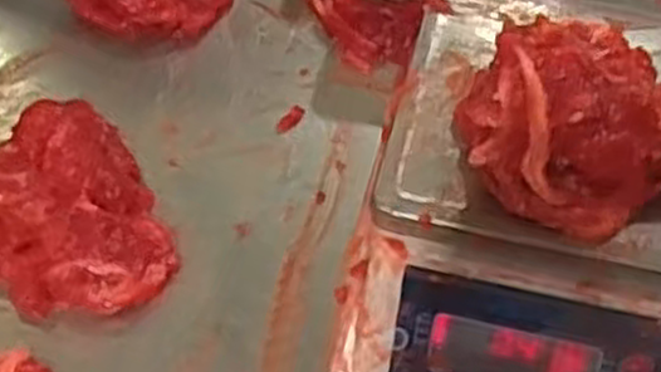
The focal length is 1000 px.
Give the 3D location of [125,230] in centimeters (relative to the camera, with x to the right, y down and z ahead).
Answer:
(-12.6, 2.7, 62.9)

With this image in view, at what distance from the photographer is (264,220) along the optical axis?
0.652m

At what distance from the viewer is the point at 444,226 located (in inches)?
18.84

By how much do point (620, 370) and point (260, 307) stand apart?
0.225 meters

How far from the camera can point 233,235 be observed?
64.4 centimetres

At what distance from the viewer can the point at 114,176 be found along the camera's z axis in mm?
653

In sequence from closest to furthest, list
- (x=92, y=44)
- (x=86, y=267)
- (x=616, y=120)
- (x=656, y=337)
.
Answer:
(x=616, y=120)
(x=656, y=337)
(x=86, y=267)
(x=92, y=44)

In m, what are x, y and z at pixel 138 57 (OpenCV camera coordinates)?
(-0.141, -0.095, 0.747)

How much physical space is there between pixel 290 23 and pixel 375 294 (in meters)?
0.296

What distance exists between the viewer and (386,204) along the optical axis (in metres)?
0.484

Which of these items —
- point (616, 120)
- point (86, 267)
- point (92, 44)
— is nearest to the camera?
point (616, 120)

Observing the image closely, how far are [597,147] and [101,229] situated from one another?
1.052 feet

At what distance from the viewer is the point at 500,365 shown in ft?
1.685

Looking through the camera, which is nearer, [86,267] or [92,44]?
[86,267]

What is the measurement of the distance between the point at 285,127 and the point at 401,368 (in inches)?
9.00

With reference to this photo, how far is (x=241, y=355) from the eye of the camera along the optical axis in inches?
23.67

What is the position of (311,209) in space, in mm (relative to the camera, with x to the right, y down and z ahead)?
(-12, 15, 658)

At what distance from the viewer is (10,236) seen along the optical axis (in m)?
0.621

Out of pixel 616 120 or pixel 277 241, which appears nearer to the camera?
pixel 616 120

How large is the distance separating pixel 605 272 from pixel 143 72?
393 millimetres

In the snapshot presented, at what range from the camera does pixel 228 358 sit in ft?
1.967

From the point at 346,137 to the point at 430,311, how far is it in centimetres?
20.3

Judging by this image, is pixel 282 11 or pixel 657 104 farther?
pixel 282 11
